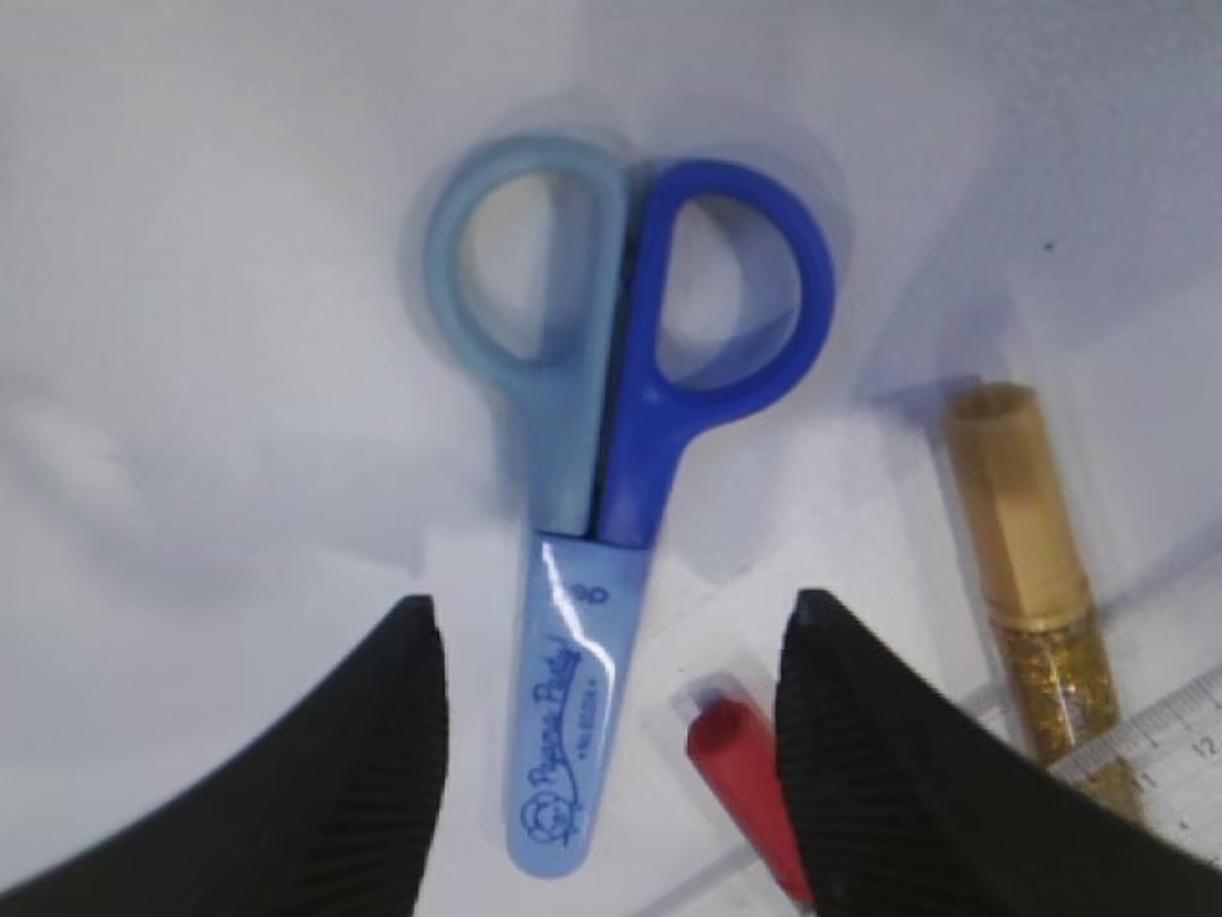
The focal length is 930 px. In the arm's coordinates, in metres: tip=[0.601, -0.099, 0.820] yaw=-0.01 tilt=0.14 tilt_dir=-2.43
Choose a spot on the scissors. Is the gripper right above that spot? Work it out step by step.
Scissors: at (608, 421)
Where the gripper would land: (615, 548)
Offset right in the image ≈ -0.001 m
Offset up in the image ≈ 0.018 m
Image right, in the arm's axes = (cos(yaw), sin(yaw)) = (cos(-0.01), sin(-0.01)) = (1.000, -0.010)
Image up, in the arm's axes = (-sin(yaw), cos(yaw)) = (0.010, 1.000)
Move = offset right × image right + offset up × image up = -0.001 × (1.000, -0.010) + 0.018 × (0.010, 1.000) = (-0.001, 0.018) m
Goal = tip + move = (0.601, -0.099) + (-0.001, 0.018) = (0.600, -0.081) m
Length of the move = √((-0.001)² + 0.018²) = 0.018 m
Lined up (within 0.02 m)? 0.018 < 0.02, so yes
